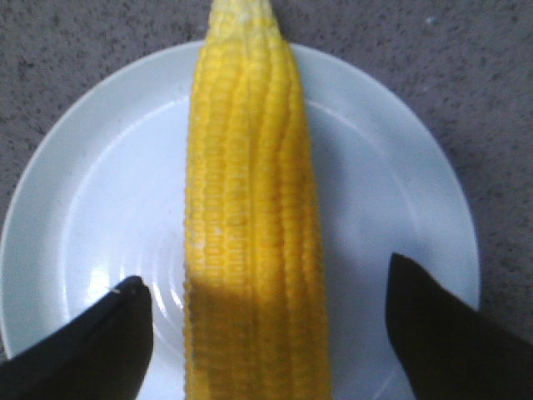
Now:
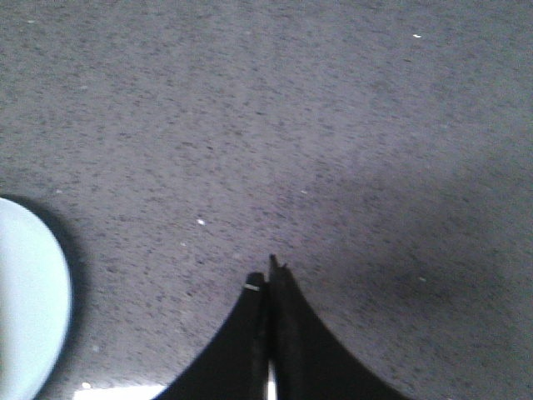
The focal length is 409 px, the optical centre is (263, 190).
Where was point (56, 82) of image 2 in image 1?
out of view
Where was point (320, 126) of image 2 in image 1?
out of view
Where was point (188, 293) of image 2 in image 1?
out of view
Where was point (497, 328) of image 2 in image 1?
out of view
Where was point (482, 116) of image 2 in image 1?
out of view
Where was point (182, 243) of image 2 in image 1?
out of view
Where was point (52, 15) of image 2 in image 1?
out of view
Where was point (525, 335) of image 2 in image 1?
out of view
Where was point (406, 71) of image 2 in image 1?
out of view
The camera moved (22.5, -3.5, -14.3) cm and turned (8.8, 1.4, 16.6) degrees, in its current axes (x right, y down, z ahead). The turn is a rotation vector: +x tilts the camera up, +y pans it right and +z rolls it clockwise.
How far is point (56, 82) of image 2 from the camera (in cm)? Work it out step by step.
In image 1: out of view, so can't triangulate
Estimated depth ≈ 36.4 cm
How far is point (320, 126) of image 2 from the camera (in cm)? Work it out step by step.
In image 1: out of view, so can't triangulate
Estimated depth ≈ 33.6 cm
